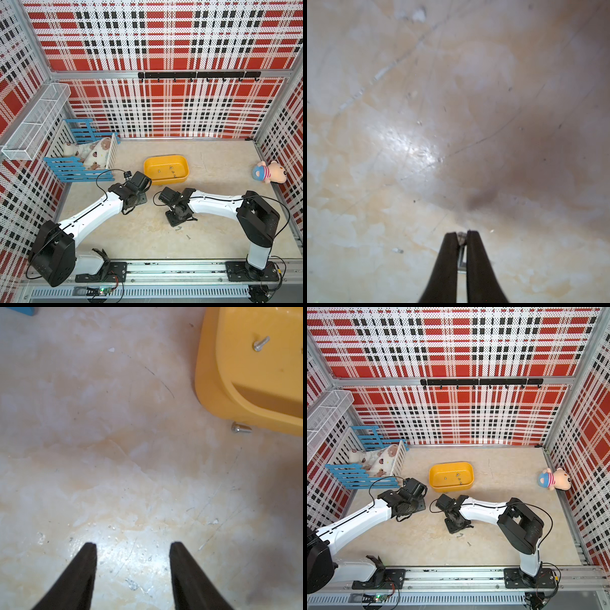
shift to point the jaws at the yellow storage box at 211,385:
0.075 m to the right / 0.072 m up
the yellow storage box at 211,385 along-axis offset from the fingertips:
0.105 m
